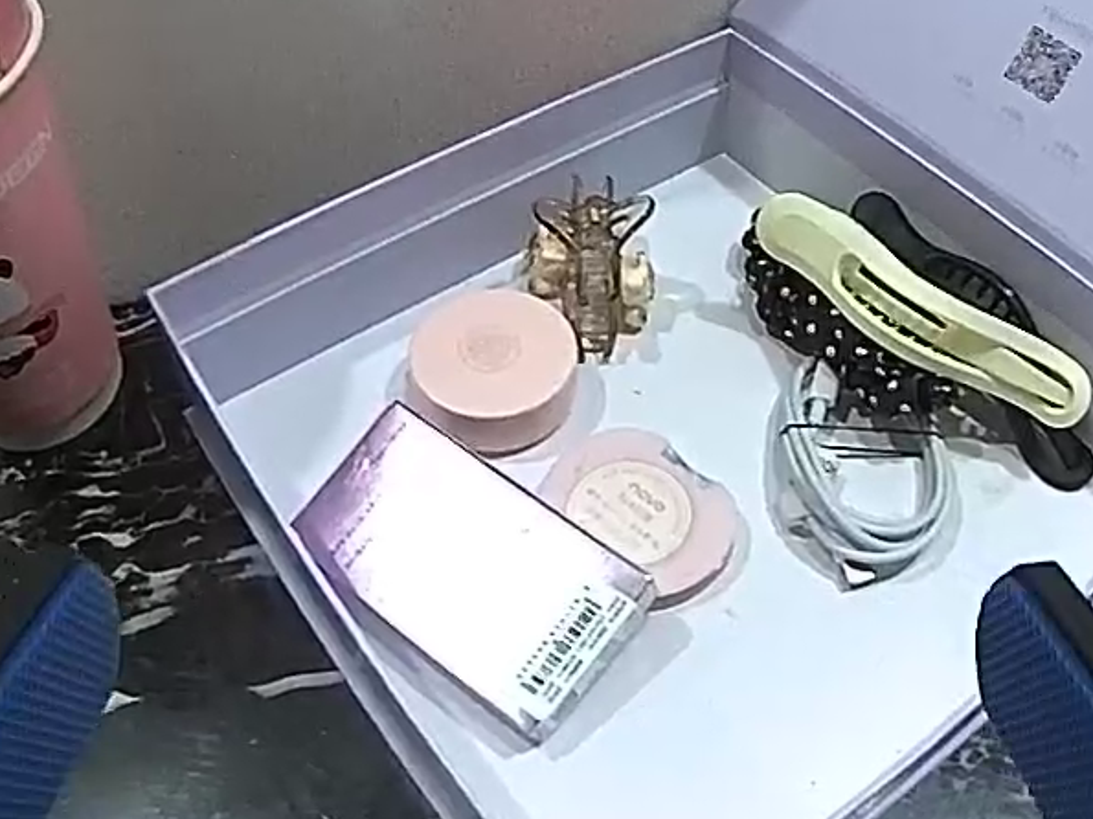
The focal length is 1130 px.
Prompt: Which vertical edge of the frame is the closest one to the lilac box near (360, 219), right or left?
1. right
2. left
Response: 2

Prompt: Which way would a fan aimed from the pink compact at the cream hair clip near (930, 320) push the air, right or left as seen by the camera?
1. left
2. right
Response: 2

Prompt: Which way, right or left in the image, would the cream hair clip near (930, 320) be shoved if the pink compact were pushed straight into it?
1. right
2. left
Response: 1

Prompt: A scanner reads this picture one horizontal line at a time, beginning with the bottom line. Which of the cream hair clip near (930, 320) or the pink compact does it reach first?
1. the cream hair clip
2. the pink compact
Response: 2

